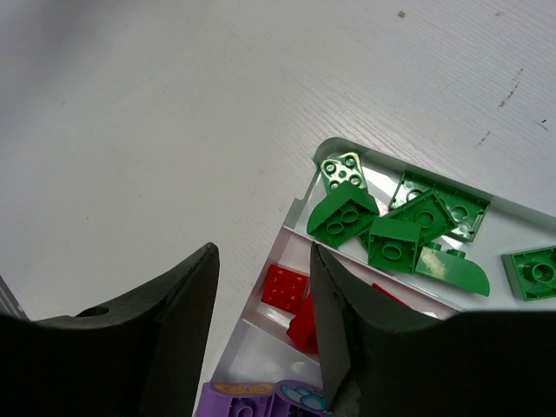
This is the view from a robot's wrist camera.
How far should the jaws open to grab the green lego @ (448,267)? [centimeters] 2.4 cm.
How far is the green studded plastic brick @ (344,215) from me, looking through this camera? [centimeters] 25.7 cm.
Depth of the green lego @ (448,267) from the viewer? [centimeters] 22.7 cm.
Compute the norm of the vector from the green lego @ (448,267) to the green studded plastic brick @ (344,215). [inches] 3.1 in.
